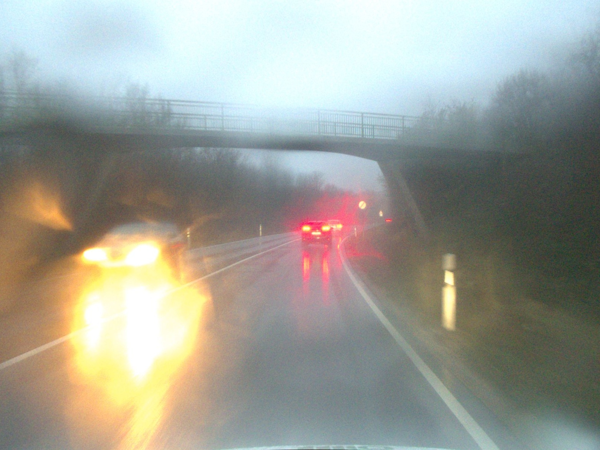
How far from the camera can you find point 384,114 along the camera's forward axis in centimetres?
3170

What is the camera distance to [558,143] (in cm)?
1739

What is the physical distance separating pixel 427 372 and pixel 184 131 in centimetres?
2294

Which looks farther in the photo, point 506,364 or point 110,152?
point 110,152

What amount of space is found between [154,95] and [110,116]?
212 cm

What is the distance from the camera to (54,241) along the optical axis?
2656 cm

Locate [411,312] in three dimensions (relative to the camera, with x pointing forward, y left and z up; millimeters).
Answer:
(10675, -1977, -1480)

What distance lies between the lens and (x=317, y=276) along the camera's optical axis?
112 feet

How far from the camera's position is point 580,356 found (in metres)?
7.23

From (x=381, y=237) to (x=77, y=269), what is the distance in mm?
31136

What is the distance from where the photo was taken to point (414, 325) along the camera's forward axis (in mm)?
9370

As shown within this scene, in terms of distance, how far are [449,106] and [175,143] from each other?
979 inches

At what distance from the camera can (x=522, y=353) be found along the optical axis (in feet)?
23.6

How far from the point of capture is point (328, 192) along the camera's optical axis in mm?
47498

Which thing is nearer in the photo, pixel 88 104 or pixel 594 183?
pixel 594 183

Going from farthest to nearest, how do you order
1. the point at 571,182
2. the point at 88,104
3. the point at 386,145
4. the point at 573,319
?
the point at 386,145
the point at 88,104
the point at 571,182
the point at 573,319

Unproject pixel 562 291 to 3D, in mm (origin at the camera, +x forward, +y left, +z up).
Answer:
(13975, -6119, -1486)

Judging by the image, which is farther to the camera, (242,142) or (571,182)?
(242,142)

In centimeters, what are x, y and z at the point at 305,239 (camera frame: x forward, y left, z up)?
(3408, -32, -79)

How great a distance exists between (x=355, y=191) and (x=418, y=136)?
49.8ft

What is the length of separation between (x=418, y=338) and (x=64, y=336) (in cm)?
474

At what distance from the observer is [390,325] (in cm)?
910

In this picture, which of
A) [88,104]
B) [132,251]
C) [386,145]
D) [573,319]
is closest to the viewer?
[573,319]
